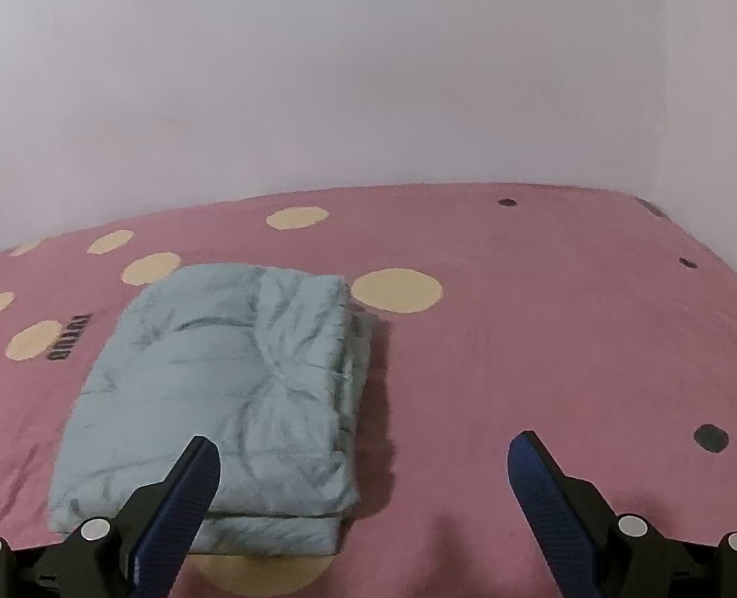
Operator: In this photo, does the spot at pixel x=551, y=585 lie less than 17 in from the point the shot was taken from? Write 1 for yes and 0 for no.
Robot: 1
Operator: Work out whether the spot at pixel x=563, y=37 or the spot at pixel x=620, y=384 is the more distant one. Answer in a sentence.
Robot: It would be the spot at pixel x=563, y=37.
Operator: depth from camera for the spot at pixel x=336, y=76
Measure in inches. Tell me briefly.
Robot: 29.4 in.
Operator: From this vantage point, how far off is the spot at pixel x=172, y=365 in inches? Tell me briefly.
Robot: Estimated at 10.9 in.
